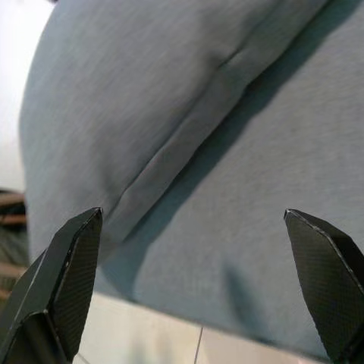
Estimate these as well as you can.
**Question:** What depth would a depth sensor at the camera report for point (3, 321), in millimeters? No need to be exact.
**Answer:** 63 mm

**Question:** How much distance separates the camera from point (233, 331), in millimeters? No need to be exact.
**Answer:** 224 mm

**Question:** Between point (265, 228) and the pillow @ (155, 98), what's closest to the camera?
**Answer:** the pillow @ (155, 98)

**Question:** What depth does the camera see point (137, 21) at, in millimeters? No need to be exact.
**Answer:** 163 mm

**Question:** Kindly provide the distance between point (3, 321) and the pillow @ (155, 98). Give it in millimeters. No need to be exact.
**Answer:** 134 mm

